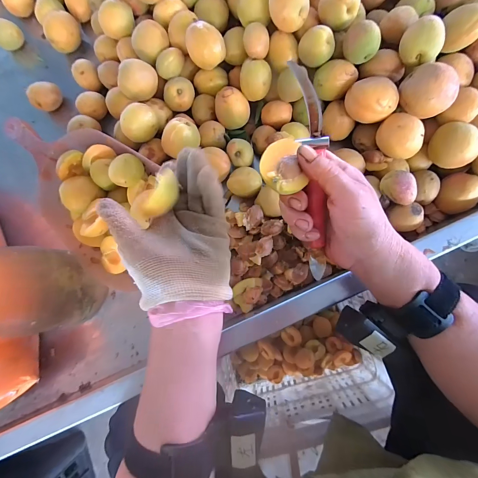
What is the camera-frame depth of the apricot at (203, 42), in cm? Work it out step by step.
Edges: (204, 21), (204, 69)
True size across the line of sight ≈ 6.2 cm
Apparent size = 69 - 21 = 48 px
Focal length ≈ 260 px
Distance = focal length · true size / apparent size = 260 · 6.2 / 48 = 33.6 cm
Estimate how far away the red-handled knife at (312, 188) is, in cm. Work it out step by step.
Edges: (297, 63), (320, 279)
True size across the line of sight ≈ 20.1 cm
Apparent size = √((320 - 297)² + (279 - 63)²) = 217 px
Distance = focal length · true size / apparent size = 260 · 20.1 / 217 = 24.1 cm
